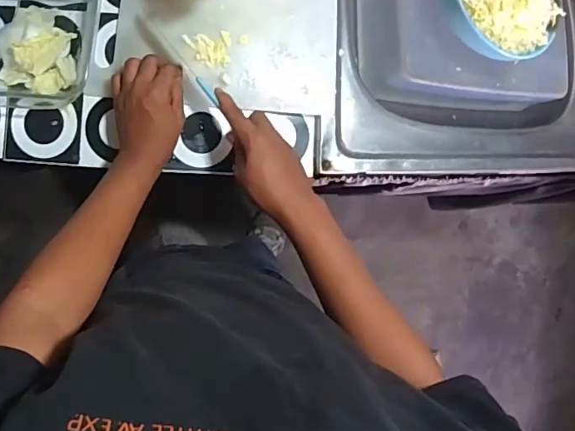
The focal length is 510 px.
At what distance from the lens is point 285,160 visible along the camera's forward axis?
1.845ft

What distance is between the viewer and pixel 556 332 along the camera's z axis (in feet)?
6.326

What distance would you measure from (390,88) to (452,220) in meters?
1.154

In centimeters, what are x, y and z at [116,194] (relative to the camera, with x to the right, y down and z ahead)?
(-17.2, -1.8, 50.0)

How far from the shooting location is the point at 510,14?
0.585 meters

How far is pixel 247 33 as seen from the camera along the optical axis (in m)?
0.620

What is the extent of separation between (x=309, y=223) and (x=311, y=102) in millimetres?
204

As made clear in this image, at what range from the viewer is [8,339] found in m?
0.335

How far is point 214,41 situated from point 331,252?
0.306 meters

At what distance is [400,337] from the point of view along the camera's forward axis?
477mm

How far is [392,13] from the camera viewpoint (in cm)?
67.5

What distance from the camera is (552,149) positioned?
79.3 cm

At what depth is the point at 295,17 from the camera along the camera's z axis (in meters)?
0.627

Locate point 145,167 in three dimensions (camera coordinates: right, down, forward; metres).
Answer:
(-0.153, -0.050, 0.538)

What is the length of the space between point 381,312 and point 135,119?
0.334m

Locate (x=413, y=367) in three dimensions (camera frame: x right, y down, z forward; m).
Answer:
(0.120, 0.148, 0.463)
